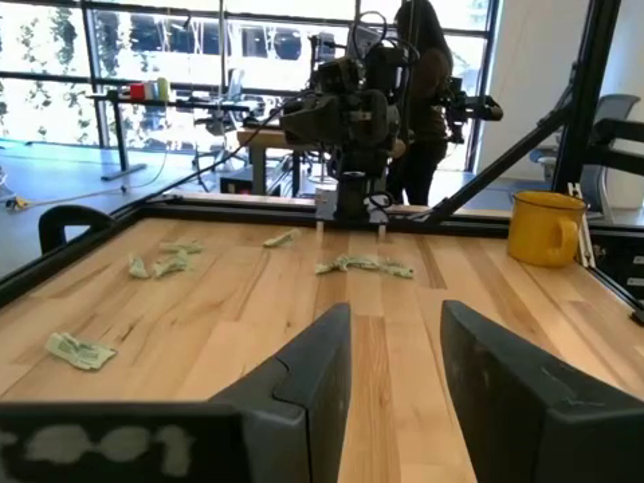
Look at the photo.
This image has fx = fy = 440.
<question>i need the depth for the surface at (545, 81)
(in inches) A rough figure will do.</question>
<answer>Estimated at 147 inches.</answer>
<question>Can you tell if the surface at (193, 285) is more than 40 inches away from the camera? (yes/no)</question>
<answer>no</answer>
<question>Camera distance of the surface at (636, 205), in inches? A rough figure will do.</question>
<answer>About 139 inches.</answer>
<question>Looking at this photo, what's the depth of the surface at (30, 203), in inches? A rough figure will do.</question>
<answer>137 inches from the camera.</answer>
